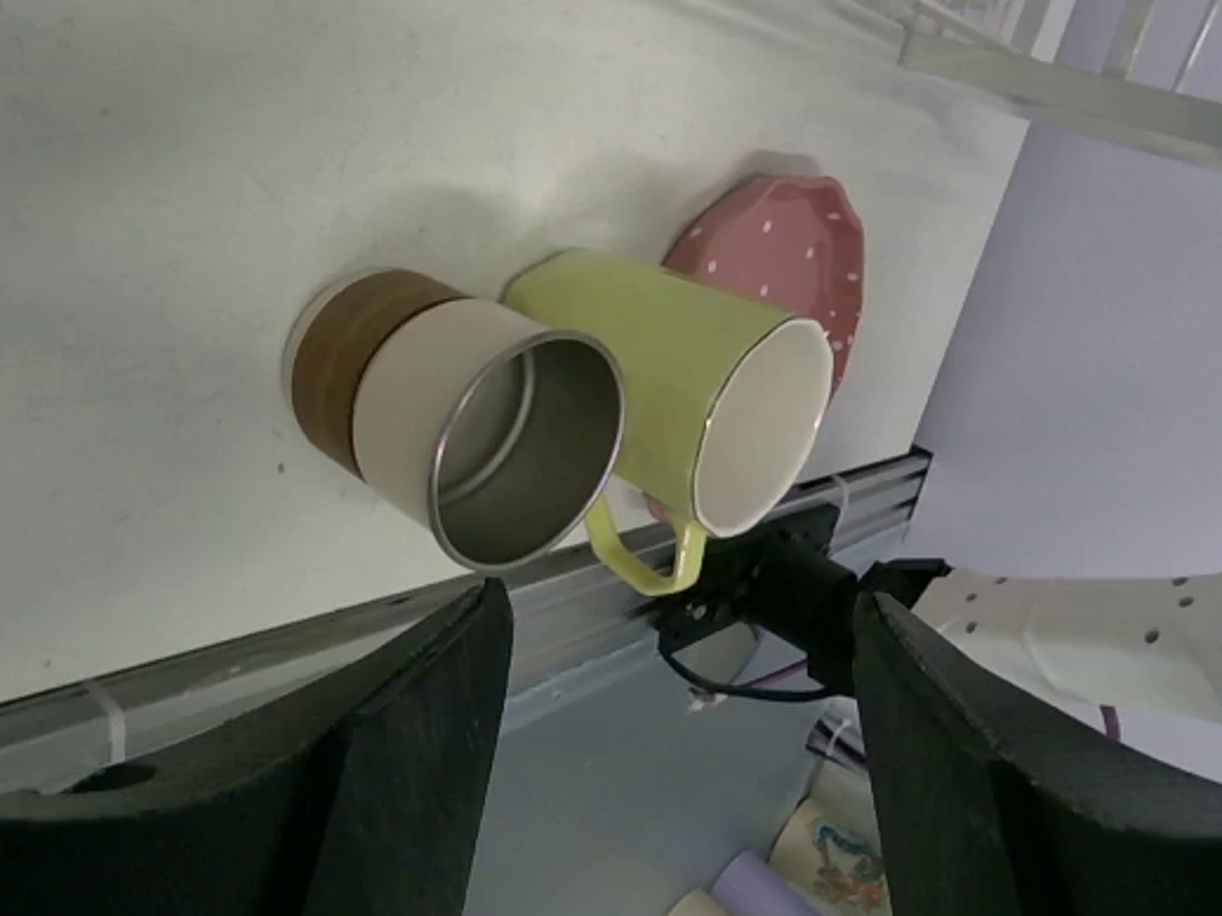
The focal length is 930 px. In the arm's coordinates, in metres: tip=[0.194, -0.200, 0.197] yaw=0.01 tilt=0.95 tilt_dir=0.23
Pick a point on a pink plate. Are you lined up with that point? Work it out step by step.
Pink plate: at (780, 241)
Where the gripper would land, going straight down: (105, 275)
Gap right in the image ≈ 0.300 m
Gap up in the image ≈ -0.098 m (measured in the arm's xy plane; from this camera angle, the point appears above the landing spot)
Image right, in the arm's axes = (cos(yaw), sin(yaw)) = (cos(0.01), sin(0.01)) = (1.000, 0.010)
Image up, in the arm's axes = (-sin(yaw), cos(yaw)) = (-0.010, 1.000)
Move = gap right × image right + gap up × image up = 0.300 × (1.000, 0.010) + (-0.098) × (-0.010, 1.000) = (0.301, -0.095) m
Goal = tip + move = (0.194, -0.200) + (0.301, -0.095) = (0.495, -0.295) m
Distance to move = √(0.301² + (-0.095)²) = 0.316 m
Lined up (within 0.02 m)? 0.316 ≥ 0.02, so no
